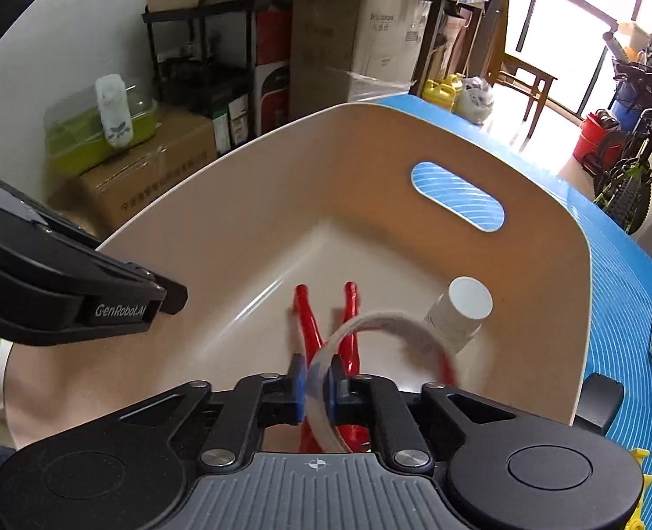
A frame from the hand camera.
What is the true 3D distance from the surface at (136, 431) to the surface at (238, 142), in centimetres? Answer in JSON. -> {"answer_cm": 113.0}
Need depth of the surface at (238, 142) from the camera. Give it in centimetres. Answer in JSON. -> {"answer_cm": 105.4}
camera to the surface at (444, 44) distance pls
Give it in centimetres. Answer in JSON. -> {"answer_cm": 114.3}
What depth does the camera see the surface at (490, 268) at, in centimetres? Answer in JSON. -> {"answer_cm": 24.0}
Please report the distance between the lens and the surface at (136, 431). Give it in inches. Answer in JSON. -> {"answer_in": 2.2}
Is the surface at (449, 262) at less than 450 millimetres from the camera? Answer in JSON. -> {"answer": true}
